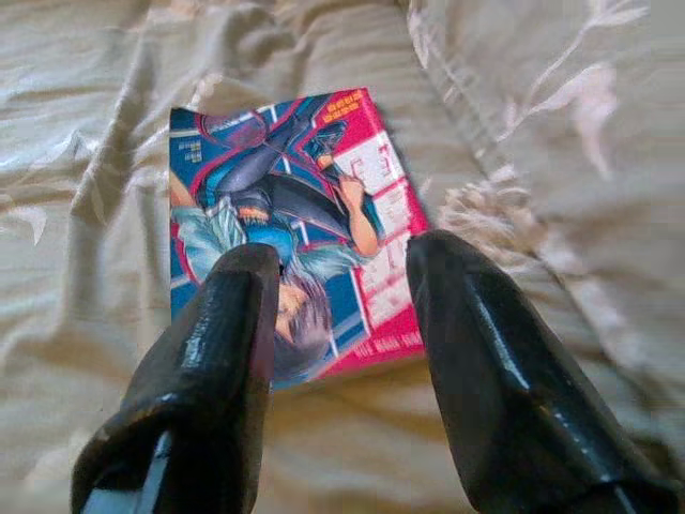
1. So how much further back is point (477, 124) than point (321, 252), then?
Approximately 37 millimetres.
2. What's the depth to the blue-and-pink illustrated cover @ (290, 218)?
Approximately 257 millimetres.
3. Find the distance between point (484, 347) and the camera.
Approximately 62 millimetres.
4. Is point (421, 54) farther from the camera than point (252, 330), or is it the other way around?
Point (421, 54).
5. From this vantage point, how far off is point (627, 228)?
Approximately 181 millimetres.
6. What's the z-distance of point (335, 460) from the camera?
Approximately 193 millimetres.
